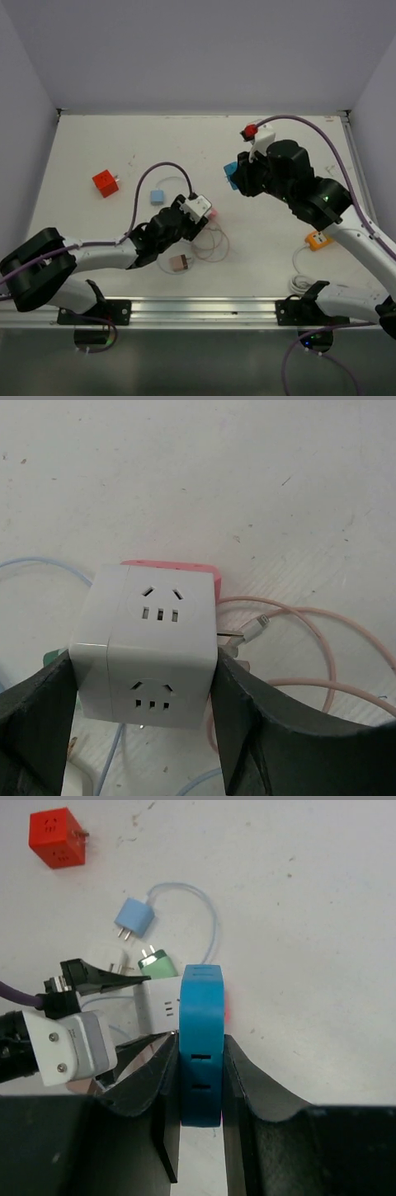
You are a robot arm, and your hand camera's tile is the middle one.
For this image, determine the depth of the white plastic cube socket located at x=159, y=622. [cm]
13.3 centimeters.
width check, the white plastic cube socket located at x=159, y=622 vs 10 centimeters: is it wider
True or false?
False.
